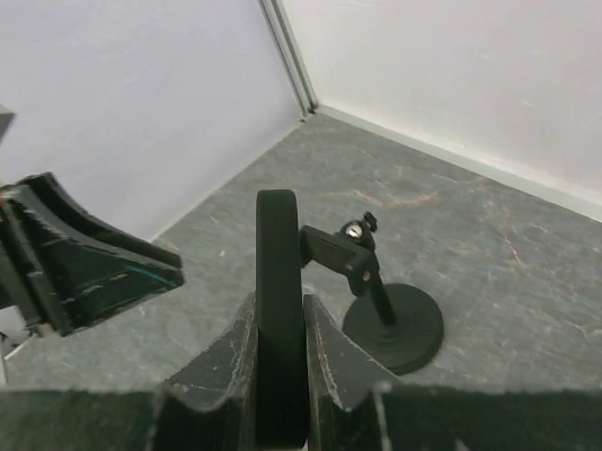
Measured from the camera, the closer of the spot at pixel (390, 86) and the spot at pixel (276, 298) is the spot at pixel (276, 298).
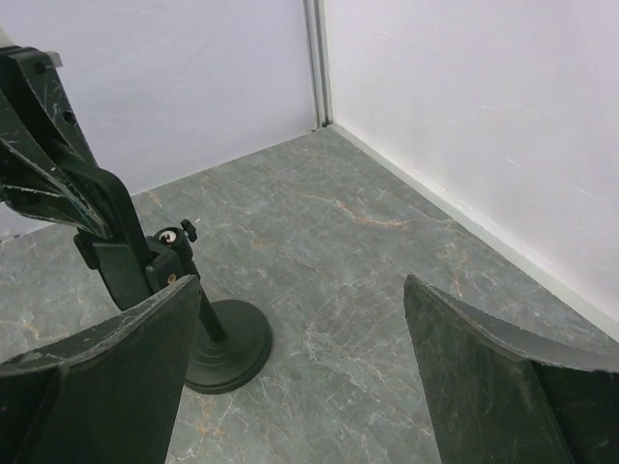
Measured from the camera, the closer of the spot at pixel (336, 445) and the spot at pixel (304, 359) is the spot at pixel (336, 445).
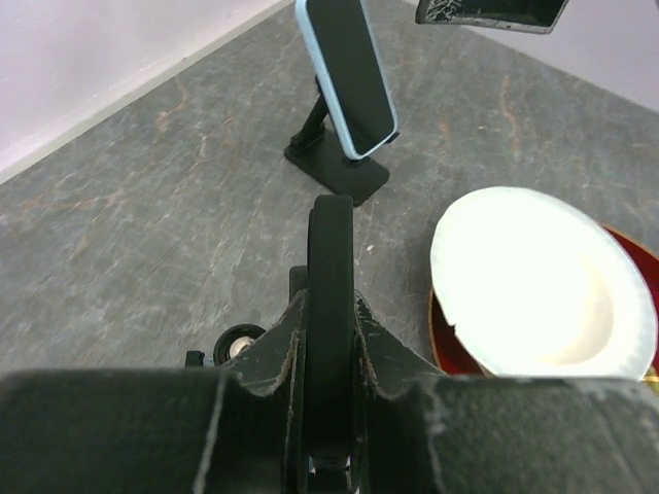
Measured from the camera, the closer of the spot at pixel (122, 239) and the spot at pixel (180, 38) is the spot at pixel (122, 239).
